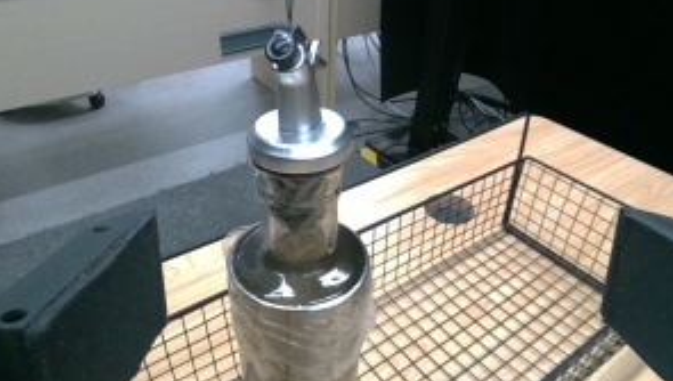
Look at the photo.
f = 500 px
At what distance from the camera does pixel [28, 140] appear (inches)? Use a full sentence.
Pixel [28, 140] appears at a camera distance of 67.9 inches.

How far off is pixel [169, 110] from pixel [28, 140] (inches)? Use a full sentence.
The estimated distance from pixel [169, 110] to pixel [28, 140] is 19.7 inches.

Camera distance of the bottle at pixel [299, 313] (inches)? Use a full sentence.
Looking through the camera, the bottle at pixel [299, 313] is about 6.9 inches away.

